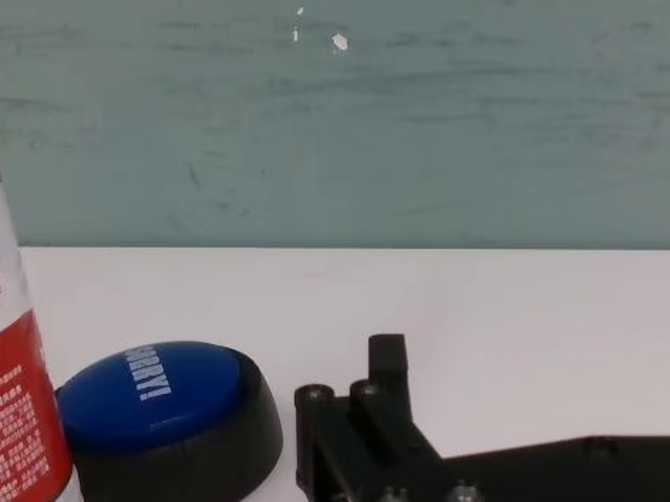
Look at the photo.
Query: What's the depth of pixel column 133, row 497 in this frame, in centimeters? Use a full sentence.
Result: From the lens, pixel column 133, row 497 is about 28.4 centimeters away.
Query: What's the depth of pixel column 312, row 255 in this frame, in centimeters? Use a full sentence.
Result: From the lens, pixel column 312, row 255 is about 52.0 centimeters away.
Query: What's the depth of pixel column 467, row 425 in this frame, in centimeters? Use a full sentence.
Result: From the lens, pixel column 467, row 425 is about 33.3 centimeters away.
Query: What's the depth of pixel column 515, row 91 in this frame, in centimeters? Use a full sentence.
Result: From the lens, pixel column 515, row 91 is about 46.2 centimeters away.
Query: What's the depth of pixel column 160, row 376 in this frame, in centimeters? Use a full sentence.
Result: From the lens, pixel column 160, row 376 is about 30.7 centimeters away.
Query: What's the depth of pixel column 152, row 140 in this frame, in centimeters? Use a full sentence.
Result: From the lens, pixel column 152, row 140 is about 54.0 centimeters away.
